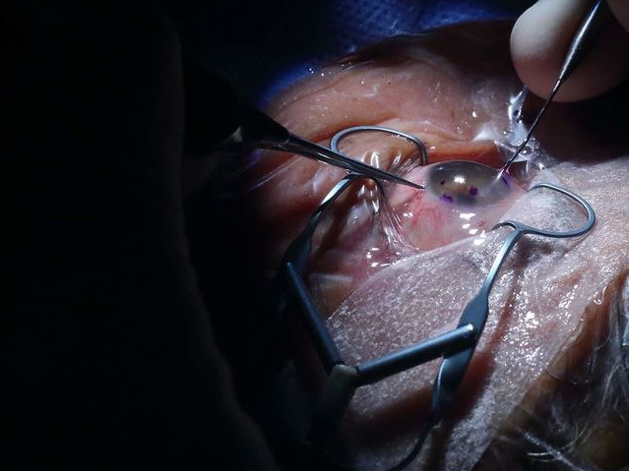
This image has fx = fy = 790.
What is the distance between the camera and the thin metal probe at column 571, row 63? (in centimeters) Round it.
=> 11 cm
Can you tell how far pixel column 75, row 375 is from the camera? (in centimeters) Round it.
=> 7 cm
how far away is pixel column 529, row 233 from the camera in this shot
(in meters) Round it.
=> 0.10 m
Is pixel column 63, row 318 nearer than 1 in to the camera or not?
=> no
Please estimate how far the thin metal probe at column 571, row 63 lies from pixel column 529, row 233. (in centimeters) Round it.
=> 3 cm
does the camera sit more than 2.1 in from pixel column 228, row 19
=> yes
